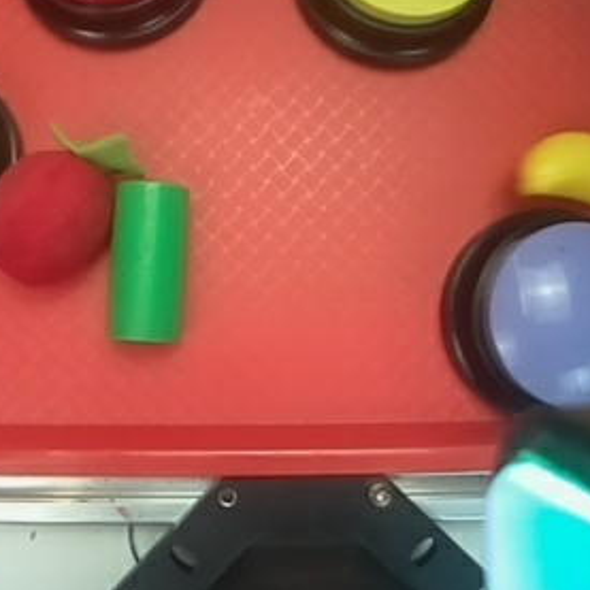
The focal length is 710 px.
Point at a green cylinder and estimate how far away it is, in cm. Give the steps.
Location: (148, 260)
Opposite edges: (143, 344), (154, 181)
Size in pixels = √((154 − 143)² + (344 − 181)²) = 163 px
Real size ≈ 6.2 cm
Distance from the camera = focal length × real size / size in pixels = 710 × 6.2 / 163 = 27.0 cm
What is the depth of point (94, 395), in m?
0.29
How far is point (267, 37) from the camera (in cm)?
30.2
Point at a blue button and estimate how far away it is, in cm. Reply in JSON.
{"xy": [578, 307], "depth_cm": 25.6}
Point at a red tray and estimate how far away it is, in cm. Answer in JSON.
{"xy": [277, 388], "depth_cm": 29.0}
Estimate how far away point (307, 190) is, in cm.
29.7
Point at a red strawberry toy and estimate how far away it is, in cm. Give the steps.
Location: (45, 216)
Opposite edges: (48, 150), (48, 284)
Size in pixels = 284 − 150 = 134 px
Real size ≈ 5.0 cm
Distance from the camera = focal length × real size / size in pixels = 710 × 5.0 / 134 = 26.5 cm
